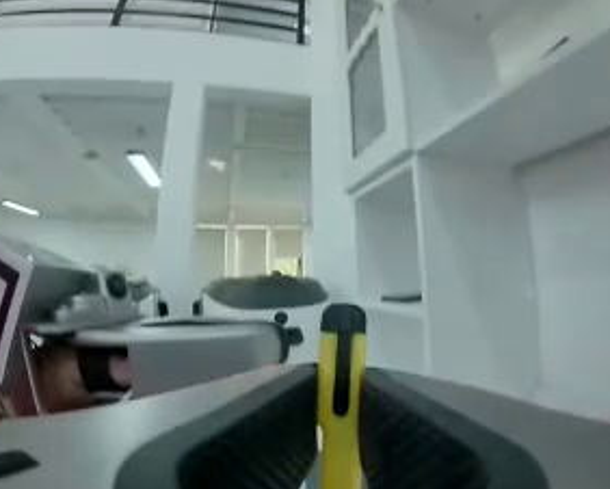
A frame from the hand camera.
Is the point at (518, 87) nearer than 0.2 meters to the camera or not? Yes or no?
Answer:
No.
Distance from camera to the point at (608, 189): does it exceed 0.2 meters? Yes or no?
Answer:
Yes.
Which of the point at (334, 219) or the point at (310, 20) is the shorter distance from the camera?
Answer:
The point at (334, 219).
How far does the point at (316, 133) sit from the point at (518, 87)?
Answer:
1.78 meters.
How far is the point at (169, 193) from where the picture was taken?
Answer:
1.85 meters.
